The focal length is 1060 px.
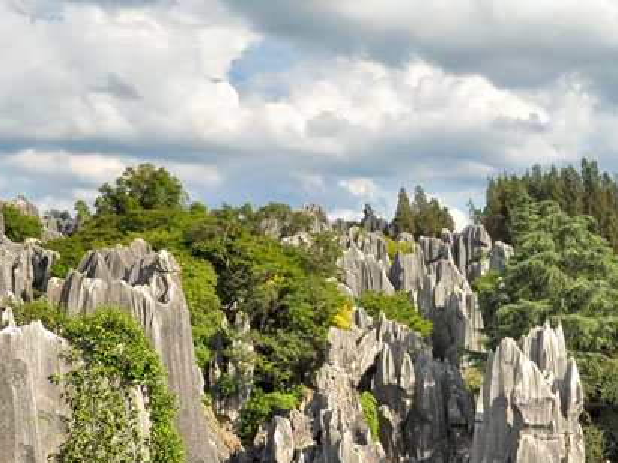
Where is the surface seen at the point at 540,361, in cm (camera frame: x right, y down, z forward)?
(778, 438, 3472)

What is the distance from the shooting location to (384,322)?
4550cm

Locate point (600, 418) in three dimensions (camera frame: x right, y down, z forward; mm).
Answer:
(12357, 7953, 43344)

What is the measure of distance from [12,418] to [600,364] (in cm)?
2809

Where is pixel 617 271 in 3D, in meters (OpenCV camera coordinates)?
(12.96, 1.66, 43.20)

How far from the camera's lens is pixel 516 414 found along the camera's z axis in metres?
31.7

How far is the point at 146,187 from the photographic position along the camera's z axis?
2308 inches

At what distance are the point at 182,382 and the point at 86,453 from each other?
6540 mm

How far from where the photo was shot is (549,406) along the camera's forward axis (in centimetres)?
3171

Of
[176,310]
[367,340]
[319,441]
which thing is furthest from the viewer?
[367,340]

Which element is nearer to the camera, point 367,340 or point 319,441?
point 319,441

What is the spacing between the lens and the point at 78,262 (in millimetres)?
43338

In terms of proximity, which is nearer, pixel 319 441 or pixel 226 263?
pixel 319 441

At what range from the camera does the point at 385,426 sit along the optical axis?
40.3 m

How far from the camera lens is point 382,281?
218ft

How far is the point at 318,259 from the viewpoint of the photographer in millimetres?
47542

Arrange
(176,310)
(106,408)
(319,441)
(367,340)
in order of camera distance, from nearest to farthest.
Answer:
1. (106,408)
2. (176,310)
3. (319,441)
4. (367,340)

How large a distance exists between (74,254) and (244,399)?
1208 centimetres

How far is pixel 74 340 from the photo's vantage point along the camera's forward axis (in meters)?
22.6

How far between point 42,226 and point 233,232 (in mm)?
28329

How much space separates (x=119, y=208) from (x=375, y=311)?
1504 centimetres

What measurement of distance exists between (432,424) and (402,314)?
508 inches
